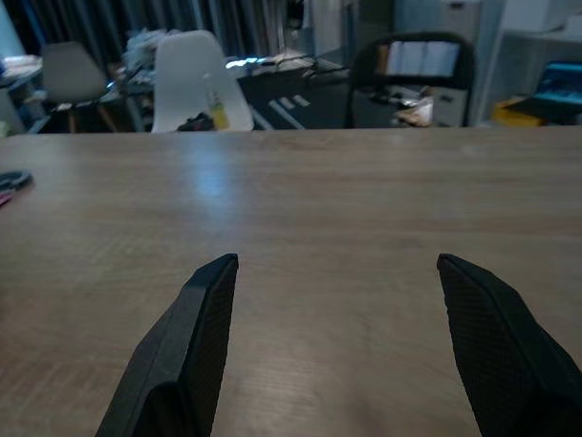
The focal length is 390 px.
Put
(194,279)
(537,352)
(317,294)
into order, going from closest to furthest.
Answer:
1. (537,352)
2. (194,279)
3. (317,294)

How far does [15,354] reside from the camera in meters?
0.274

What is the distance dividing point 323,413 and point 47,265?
29.1 cm

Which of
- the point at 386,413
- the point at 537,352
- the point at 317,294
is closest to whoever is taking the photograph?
the point at 537,352

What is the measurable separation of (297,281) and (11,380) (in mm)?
201

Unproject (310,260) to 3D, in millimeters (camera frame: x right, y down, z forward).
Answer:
(16, 35, 327)

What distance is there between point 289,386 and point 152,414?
0.176 metres

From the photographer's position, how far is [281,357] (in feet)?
0.797

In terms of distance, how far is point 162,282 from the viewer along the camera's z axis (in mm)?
327

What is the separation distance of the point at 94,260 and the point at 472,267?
0.352 metres

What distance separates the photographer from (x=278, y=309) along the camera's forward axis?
279 millimetres

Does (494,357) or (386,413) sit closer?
(494,357)

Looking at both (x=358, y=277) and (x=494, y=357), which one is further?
(x=358, y=277)

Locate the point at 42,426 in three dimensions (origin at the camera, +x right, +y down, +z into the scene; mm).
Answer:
(-145, 122, 230)

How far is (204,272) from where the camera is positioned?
0.312ft

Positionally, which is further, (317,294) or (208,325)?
(317,294)

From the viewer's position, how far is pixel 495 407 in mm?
75

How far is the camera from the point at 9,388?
0.826ft

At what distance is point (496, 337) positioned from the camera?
2.98 inches

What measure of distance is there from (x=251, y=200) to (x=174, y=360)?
0.369m

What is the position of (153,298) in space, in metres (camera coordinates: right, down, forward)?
(-0.110, 0.064, 0.313)

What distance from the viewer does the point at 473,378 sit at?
8.5 centimetres
